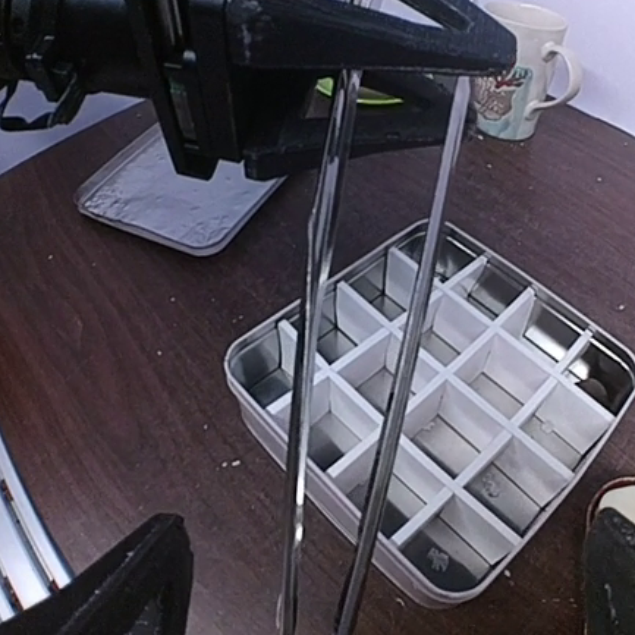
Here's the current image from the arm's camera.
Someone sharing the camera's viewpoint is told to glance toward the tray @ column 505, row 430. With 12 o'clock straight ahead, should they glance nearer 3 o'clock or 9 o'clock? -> 3 o'clock
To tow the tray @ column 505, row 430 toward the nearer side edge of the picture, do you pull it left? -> No
